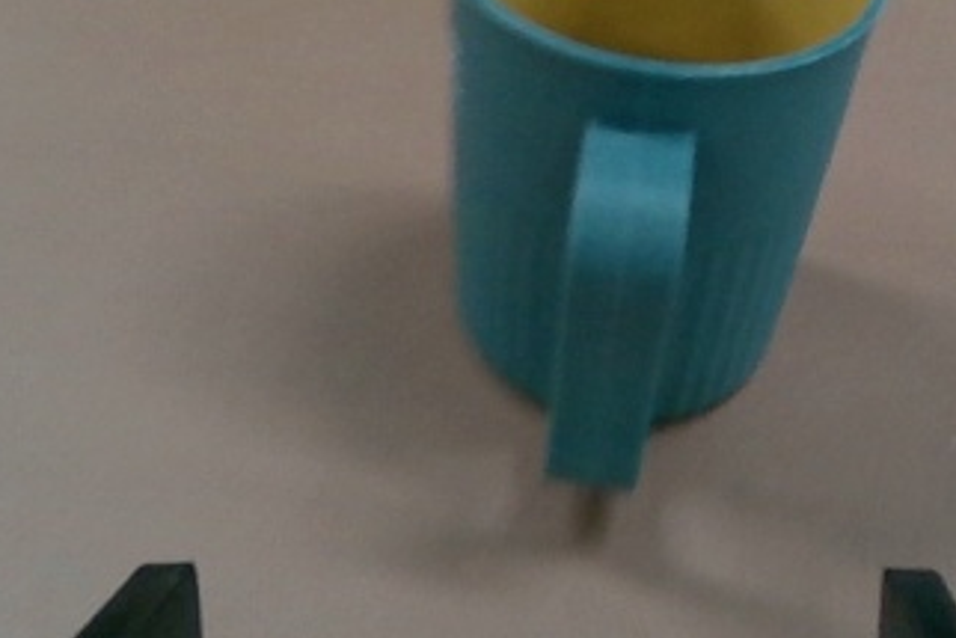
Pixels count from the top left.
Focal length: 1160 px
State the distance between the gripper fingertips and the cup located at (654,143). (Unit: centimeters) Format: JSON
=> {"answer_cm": 7.9}
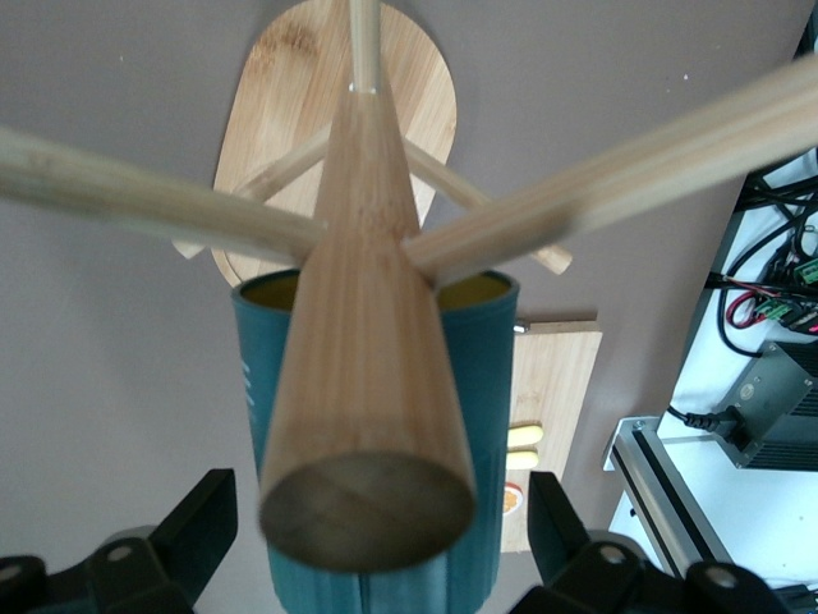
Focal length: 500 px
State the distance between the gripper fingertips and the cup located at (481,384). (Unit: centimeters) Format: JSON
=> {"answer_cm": 8.1}
